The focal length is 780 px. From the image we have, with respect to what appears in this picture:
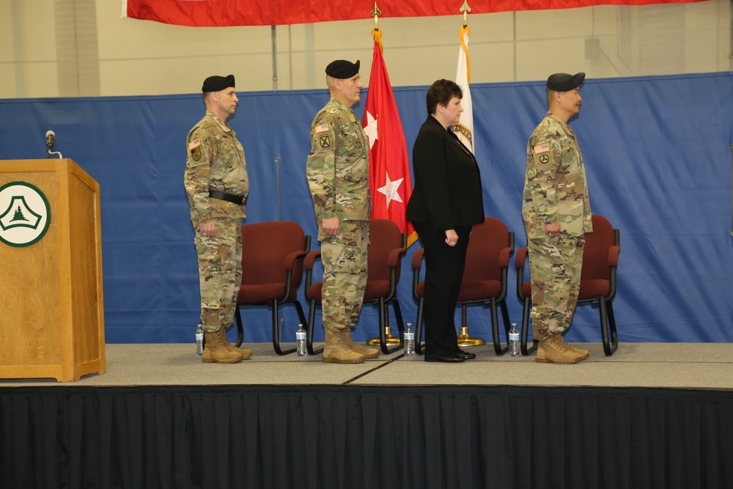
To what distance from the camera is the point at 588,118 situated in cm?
563

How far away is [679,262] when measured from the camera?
5.52 m

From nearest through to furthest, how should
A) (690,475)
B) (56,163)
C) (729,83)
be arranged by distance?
(690,475), (56,163), (729,83)

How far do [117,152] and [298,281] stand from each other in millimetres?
1940

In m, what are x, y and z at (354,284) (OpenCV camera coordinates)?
(-0.07, 0.23, 4.60)

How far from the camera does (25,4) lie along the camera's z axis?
6543 mm

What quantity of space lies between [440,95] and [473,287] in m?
1.29

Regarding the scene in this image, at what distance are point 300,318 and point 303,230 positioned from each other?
72cm

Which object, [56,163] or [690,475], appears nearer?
[690,475]

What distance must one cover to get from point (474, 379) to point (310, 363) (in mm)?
1206

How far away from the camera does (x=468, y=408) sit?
133 inches

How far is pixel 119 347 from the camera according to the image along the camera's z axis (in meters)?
5.68

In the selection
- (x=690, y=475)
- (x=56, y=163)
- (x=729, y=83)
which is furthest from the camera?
(x=729, y=83)

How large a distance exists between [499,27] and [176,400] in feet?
12.8

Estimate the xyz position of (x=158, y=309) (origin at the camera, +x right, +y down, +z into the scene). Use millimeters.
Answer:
(-1632, 507, 6090)

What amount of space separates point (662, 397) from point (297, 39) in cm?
405

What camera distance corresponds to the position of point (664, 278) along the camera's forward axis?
5547 mm

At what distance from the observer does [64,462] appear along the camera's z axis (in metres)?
3.63

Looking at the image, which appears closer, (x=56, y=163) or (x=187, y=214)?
(x=56, y=163)

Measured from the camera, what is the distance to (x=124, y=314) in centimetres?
613

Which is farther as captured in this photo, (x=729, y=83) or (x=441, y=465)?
(x=729, y=83)

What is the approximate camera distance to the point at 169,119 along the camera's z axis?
6.07 metres

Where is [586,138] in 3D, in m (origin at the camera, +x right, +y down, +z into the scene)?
(1.60, -0.77, 5.64)
